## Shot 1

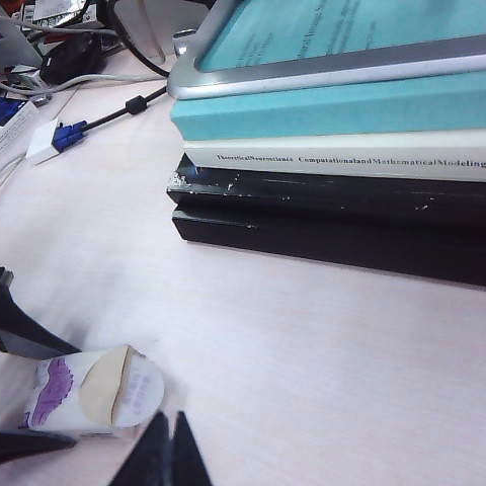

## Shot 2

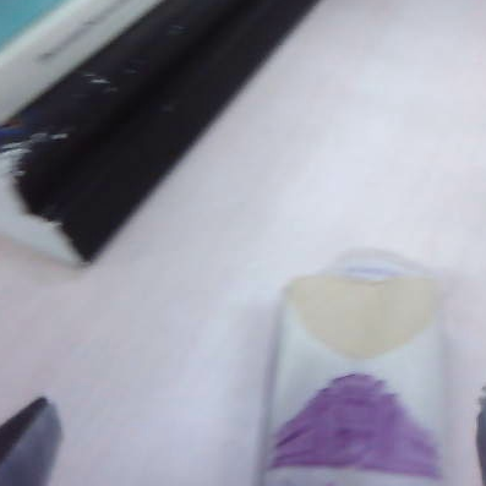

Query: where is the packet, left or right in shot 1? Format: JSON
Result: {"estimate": "left"}
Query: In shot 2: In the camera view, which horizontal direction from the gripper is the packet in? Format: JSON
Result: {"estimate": "right"}
